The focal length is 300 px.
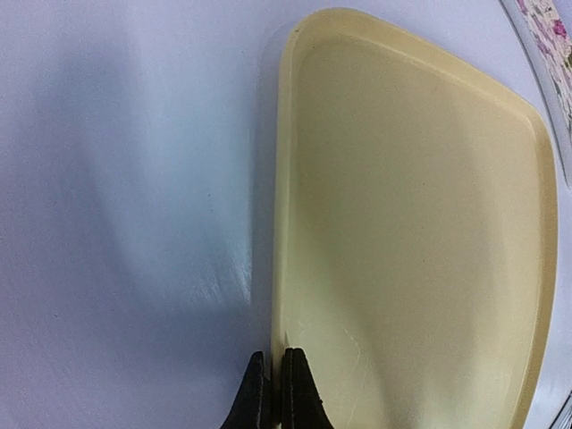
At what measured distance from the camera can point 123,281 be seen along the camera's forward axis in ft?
0.278

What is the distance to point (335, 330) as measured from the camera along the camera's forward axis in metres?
0.106

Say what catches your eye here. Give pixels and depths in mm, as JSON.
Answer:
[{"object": "tabletop", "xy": [116, 179], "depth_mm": 86}]

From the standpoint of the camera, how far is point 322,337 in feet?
0.342

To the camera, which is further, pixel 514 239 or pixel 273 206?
pixel 514 239

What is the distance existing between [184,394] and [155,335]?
0.024 metres

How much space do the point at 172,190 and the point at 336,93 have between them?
0.241 ft

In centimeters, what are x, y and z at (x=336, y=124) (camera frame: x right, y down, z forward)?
(2.2, -3.3, 11.4)

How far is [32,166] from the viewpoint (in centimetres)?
7.6

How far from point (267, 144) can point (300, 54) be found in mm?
42

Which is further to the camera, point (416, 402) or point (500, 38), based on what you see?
point (500, 38)

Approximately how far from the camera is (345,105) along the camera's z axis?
0.116 meters

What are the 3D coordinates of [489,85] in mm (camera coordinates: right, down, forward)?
(132, -78, 148)

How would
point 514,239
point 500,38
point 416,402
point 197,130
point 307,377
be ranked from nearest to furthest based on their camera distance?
point 307,377, point 197,130, point 416,402, point 514,239, point 500,38

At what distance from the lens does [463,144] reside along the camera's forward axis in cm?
13.6

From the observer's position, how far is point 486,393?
0.135 meters

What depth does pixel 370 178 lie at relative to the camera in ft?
0.381

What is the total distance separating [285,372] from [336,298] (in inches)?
1.47
